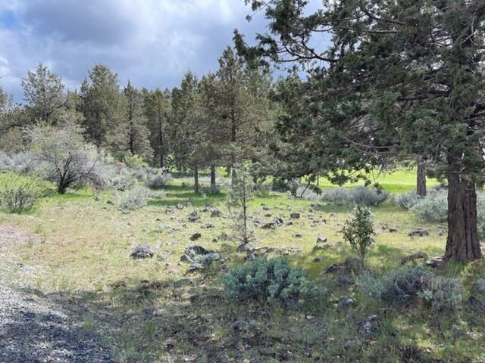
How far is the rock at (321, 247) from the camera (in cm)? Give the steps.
Endpoints: (312, 248), (330, 246)
Actual size ≈ 34.6 cm
Apparent size = √((330 - 312)² + (248 - 246)²) = 18 px
Focal length ≈ 360 px
Depth = focal length × actual size / apparent size = 360 × 34.6 / 18 = 692.0 cm
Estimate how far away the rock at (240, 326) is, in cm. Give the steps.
Endpoints: (232, 325), (249, 325)
Actual size ≈ 16.3 cm
Apparent size = 249 - 232 = 17 px
Depth = focal length × actual size / apparent size = 360 × 16.3 / 17 = 345.2 cm
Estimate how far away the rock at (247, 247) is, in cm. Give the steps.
Endpoints: (237, 247), (255, 248)
Actual size ≈ 31.8 cm
Apparent size = √((255 - 237)² + (248 - 247)²) = 18 px
Depth = focal length × actual size / apparent size = 360 × 31.8 / 18 = 636.0 cm
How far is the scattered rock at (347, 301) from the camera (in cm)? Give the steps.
Endpoints: (338, 302), (356, 302)
Actual size ≈ 21.0 cm
Apparent size = 356 - 338 = 18 px
Depth = focal length × actual size / apparent size = 360 × 21.0 / 18 = 420.0 cm
